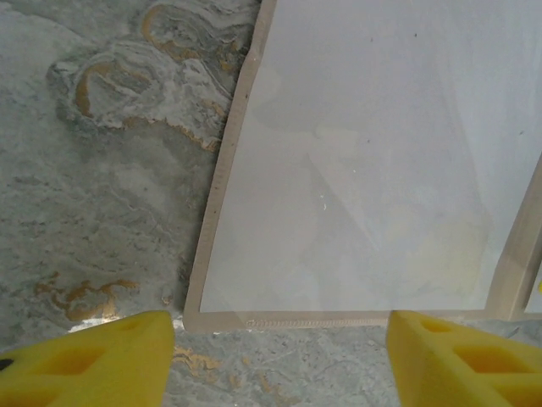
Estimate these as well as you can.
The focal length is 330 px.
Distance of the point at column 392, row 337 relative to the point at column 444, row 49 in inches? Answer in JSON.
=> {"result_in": 5.3}
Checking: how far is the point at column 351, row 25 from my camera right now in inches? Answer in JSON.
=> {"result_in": 4.9}
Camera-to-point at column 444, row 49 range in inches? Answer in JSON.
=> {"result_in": 6.0}
